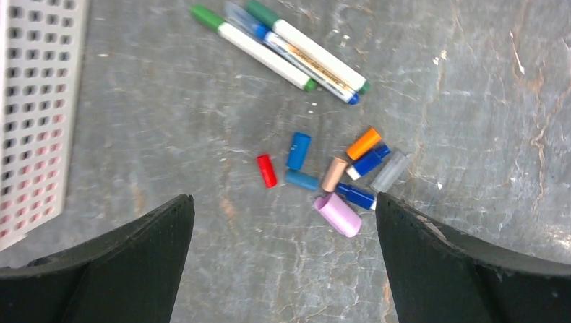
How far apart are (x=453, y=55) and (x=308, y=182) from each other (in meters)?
0.158

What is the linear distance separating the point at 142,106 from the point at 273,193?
15.3 centimetres

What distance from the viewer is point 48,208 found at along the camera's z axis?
13.02 inches

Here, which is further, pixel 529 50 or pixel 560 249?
pixel 560 249

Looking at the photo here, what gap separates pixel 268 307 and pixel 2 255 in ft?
1.108

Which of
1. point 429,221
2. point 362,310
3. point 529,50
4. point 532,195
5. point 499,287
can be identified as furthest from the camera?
point 362,310

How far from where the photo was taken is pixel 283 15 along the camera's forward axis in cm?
26.1

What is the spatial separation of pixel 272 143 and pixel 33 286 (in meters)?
0.241

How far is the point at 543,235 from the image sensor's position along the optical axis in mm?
269

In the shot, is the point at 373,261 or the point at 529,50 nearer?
the point at 529,50

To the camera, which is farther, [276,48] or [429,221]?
[276,48]

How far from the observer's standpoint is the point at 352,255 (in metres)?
0.305

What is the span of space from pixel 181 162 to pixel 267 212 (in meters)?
0.099

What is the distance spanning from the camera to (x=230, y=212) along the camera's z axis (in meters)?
0.316

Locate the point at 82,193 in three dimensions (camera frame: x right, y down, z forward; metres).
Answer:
(-0.224, 0.035, 0.342)

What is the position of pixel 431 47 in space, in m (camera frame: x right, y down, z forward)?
(0.117, -0.091, 0.248)

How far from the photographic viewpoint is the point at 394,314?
12.34 inches

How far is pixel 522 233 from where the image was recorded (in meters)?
0.271

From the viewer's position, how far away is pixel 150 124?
0.307 m

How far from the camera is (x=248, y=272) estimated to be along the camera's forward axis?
0.330m

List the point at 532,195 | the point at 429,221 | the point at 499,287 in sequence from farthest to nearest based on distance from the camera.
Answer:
the point at 532,195
the point at 429,221
the point at 499,287

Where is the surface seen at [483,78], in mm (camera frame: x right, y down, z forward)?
(159, -66, 246)

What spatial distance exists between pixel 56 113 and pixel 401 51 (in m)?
0.316
